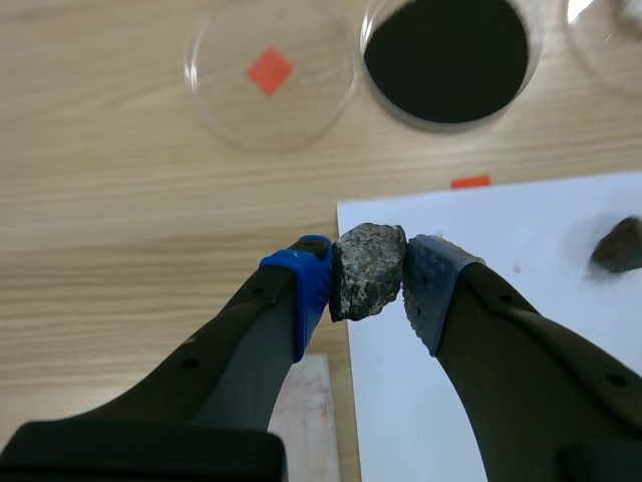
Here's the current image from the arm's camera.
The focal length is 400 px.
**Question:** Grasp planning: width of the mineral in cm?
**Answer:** Looks like 2.2 cm.

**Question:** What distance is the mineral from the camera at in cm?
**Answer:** That's 12.7 cm.

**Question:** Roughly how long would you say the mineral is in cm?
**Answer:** Somewhere around 3.2 cm.

